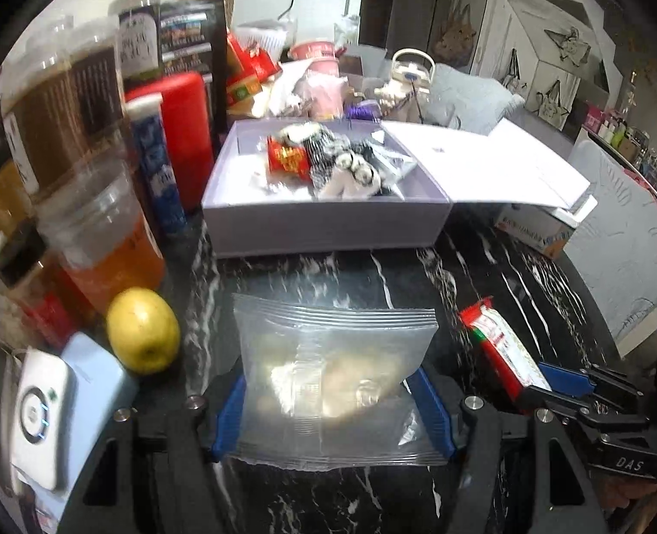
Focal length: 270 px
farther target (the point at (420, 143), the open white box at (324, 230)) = The point at (420, 143).
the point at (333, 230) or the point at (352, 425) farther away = The point at (333, 230).
